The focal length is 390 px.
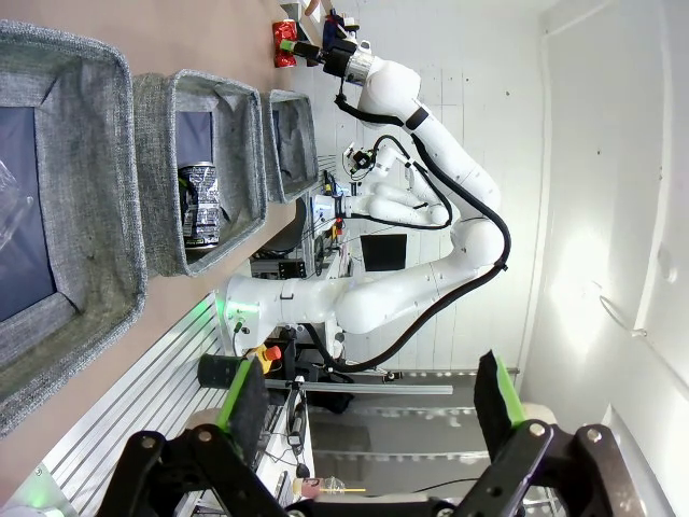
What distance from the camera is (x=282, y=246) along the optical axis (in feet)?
5.33

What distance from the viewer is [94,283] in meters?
0.30

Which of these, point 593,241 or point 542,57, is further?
point 542,57

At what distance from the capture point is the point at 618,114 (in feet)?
6.61

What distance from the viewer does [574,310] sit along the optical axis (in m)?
2.76

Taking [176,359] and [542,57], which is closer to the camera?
[176,359]

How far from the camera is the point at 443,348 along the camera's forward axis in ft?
12.91

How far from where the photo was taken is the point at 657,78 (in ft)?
4.96

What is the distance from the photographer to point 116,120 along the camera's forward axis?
0.839ft

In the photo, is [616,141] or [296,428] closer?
[296,428]

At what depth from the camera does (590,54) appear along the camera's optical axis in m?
2.23

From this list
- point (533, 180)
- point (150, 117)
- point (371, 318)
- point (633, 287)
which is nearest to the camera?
point (150, 117)

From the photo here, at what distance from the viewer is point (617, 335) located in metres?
2.10

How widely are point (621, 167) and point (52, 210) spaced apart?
2754 millimetres

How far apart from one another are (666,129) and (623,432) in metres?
1.81

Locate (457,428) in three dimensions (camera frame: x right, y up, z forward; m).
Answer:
(0.990, -1.503, 3.282)

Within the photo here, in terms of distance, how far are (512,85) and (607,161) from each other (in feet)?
4.54

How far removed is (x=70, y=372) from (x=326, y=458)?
3241 mm

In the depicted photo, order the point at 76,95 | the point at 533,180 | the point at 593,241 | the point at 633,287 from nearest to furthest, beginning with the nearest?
the point at 76,95, the point at 633,287, the point at 593,241, the point at 533,180

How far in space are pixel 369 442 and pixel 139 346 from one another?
3174 mm

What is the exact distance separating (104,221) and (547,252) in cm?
370.0

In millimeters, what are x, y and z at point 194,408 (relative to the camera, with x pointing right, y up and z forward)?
(-343, -320, 780)

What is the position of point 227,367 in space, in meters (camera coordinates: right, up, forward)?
(-0.275, -0.235, 0.836)
